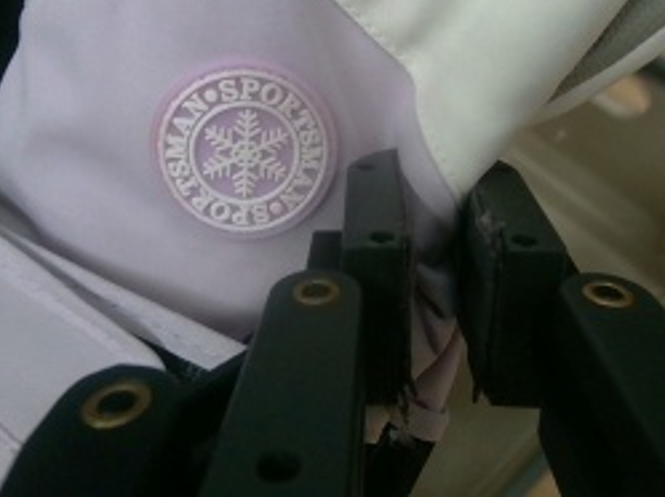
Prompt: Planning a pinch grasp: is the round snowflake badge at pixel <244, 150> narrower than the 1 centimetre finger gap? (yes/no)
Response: No.

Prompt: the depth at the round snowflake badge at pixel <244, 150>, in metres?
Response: 0.090 metres.

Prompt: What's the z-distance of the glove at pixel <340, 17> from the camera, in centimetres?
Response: 8.9 centimetres.

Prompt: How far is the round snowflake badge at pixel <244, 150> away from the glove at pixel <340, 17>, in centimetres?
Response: 2.5 centimetres.

